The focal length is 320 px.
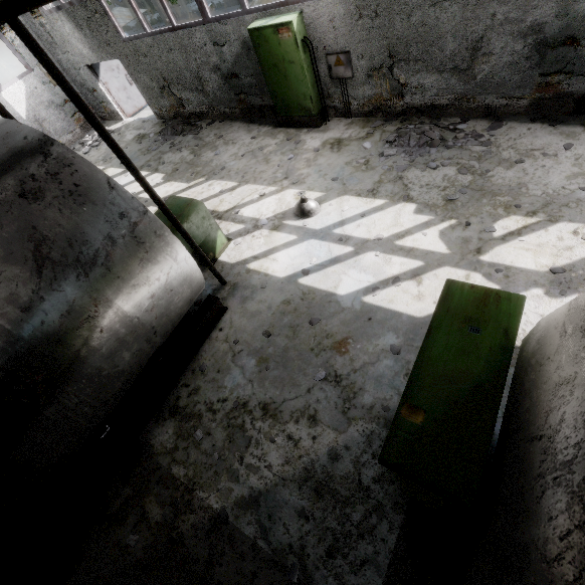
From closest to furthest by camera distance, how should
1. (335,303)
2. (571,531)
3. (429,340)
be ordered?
(571,531) → (429,340) → (335,303)

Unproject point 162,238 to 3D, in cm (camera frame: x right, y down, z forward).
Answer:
(-171, -71, 427)

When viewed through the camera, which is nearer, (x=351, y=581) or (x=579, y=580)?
(x=579, y=580)

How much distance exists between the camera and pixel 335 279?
5786 mm

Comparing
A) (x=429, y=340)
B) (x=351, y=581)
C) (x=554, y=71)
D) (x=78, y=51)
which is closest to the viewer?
(x=429, y=340)

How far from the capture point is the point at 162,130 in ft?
39.5

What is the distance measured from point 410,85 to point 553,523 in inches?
335

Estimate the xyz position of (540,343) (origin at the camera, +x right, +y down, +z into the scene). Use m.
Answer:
(1.61, 0.33, 2.05)

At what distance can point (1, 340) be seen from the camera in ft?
10.7

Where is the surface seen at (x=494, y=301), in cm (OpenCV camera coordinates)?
(137, 6, 215)

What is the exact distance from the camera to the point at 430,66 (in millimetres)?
6866

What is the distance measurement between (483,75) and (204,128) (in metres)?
8.59

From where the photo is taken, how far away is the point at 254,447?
14.9ft

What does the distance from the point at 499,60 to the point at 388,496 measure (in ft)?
26.0

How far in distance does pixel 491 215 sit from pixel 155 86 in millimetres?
12029

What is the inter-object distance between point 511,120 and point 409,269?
4465mm

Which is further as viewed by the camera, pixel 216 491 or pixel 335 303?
pixel 335 303

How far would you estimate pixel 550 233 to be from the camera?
499 centimetres

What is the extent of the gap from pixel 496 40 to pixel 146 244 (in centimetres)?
731

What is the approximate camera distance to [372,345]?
486 cm

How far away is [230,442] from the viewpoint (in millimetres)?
4700

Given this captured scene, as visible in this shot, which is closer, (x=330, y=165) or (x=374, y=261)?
(x=374, y=261)

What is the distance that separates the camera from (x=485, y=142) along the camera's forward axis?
6.57 meters
